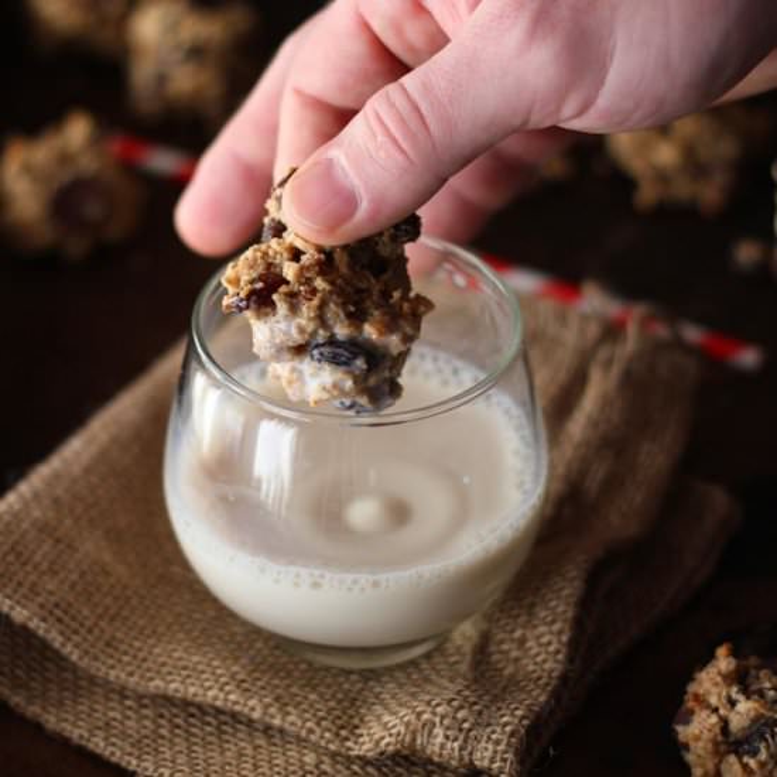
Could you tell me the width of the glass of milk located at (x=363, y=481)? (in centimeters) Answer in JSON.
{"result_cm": 8.7}
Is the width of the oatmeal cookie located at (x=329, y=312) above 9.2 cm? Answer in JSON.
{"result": false}
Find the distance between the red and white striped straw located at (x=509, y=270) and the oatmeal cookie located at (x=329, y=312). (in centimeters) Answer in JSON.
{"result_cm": 21.0}
